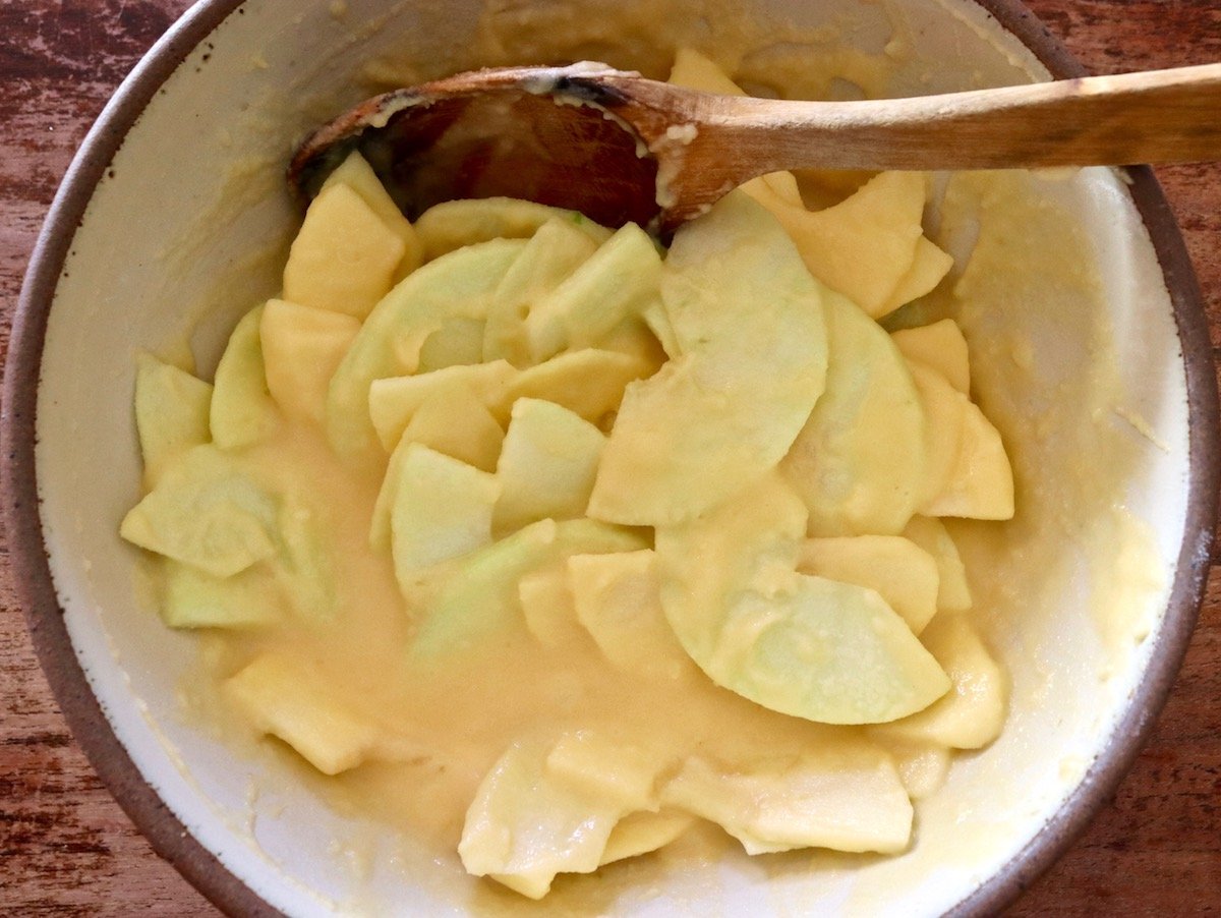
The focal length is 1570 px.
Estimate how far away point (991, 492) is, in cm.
32.5
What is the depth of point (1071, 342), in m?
0.316
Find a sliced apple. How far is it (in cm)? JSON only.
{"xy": [718, 373], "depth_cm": 31.5}
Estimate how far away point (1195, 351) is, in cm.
29.2
